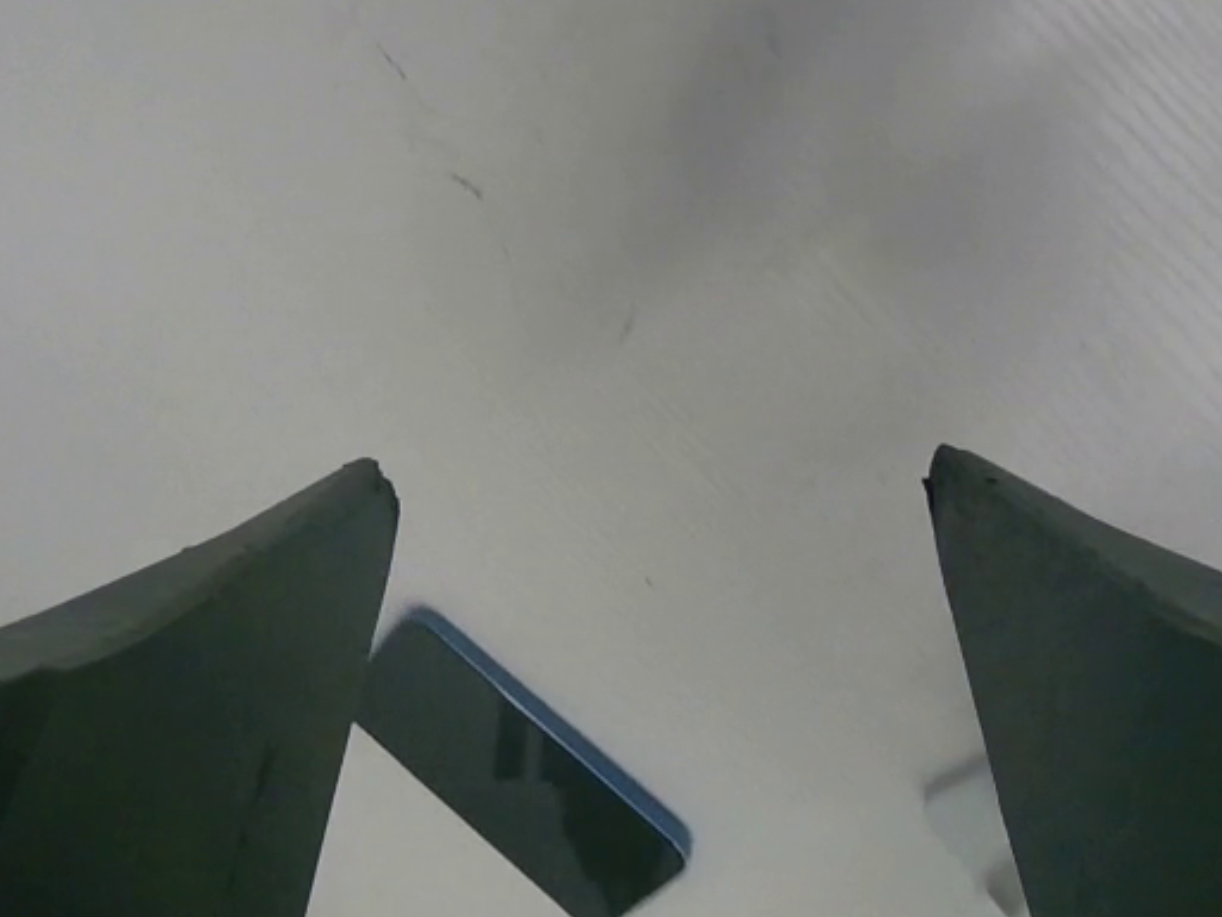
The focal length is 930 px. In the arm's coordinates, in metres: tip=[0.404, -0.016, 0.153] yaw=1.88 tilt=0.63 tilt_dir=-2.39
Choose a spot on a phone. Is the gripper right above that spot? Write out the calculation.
Phone: pixel (601, 846)
Spot straight below the gripper: (806, 279)
Gap right in the picture ≈ -0.071 m
Gap up in the picture ≈ -0.235 m
Picture right, in the arm's axes = (cos(yaw), sin(yaw)) = (cos(1.88), sin(1.88)) = (-0.304, 0.953)
Picture up, in the arm's axes = (-sin(yaw), cos(yaw)) = (-0.953, -0.304)
Move = gap right × picture right + gap up × picture up = -0.071 × (-0.304, 0.953) + (-0.235) × (-0.953, -0.304) = (0.246, 0.004) m
Goal = tip + move = (0.404, -0.016) + (0.246, 0.004) = (0.650, -0.012) m
Length of the move = √(0.246² + 0.004²) = 0.246 m
Lined up (within 0.02 m)? 0.246 ≥ 0.02, so no
